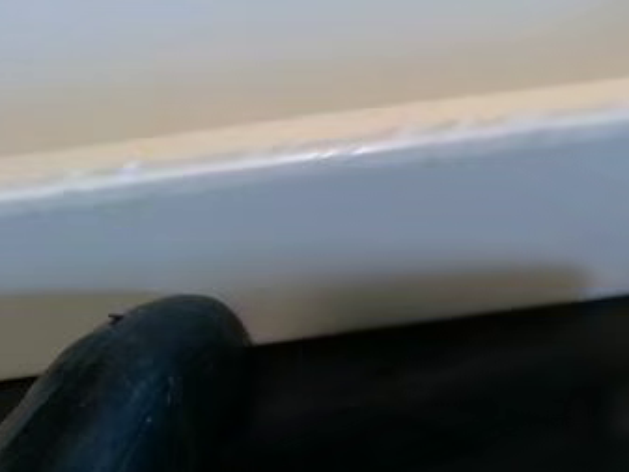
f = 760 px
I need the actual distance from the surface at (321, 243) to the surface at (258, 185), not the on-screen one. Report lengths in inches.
0.5 inches
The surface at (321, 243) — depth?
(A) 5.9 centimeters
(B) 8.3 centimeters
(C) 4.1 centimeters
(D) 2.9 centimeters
(B)
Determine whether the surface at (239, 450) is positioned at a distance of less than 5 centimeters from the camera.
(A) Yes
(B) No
(B)
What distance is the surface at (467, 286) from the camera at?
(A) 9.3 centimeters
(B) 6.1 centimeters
(A)
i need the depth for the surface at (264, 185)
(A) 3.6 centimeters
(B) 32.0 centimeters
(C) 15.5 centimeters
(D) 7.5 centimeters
(D)
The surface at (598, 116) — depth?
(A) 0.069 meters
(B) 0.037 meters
(A)
